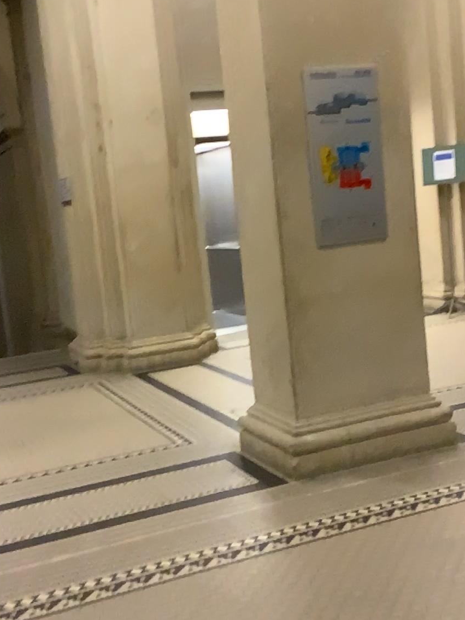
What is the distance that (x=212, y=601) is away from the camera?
3.20 metres

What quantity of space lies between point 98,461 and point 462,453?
2005mm

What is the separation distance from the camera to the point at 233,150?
4.69 metres

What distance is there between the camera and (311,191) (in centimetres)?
444

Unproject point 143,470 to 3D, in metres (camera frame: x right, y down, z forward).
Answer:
(-0.49, 0.87, 4.77)

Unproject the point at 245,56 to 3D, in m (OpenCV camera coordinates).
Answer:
(0.07, -1.30, 4.42)

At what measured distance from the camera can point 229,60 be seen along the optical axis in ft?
14.6

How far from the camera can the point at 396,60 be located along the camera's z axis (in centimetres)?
462

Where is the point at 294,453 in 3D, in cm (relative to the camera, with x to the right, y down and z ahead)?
(32, 75, 454)

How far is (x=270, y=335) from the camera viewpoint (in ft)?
15.0

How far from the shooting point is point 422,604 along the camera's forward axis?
3.01 meters

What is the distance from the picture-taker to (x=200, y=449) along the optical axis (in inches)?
195

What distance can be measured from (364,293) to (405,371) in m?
0.51

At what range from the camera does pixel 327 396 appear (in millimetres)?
4574
